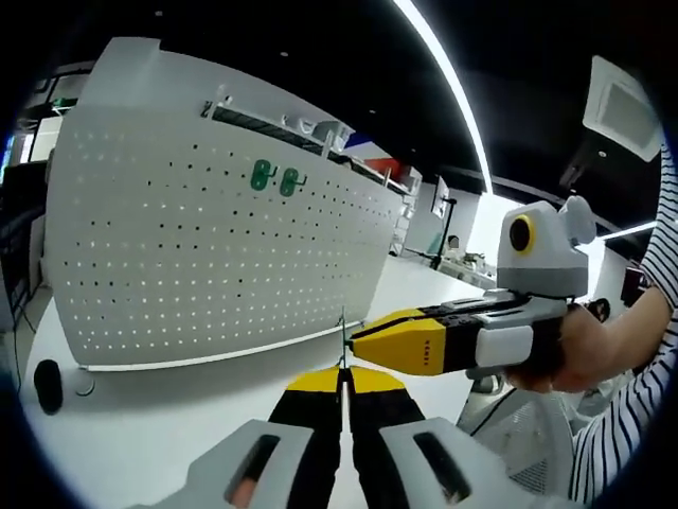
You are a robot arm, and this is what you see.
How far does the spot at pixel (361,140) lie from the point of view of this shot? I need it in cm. The spot at pixel (361,140) sits about 356.7 centimetres away.
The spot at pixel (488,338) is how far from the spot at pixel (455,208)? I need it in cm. It comes to 596.1 centimetres.
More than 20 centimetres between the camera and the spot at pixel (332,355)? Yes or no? Yes.
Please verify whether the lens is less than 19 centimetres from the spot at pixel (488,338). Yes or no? Yes.
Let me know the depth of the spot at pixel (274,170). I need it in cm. I'd estimate 29.8 centimetres.
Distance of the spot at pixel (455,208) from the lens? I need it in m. It's 5.134 metres away.
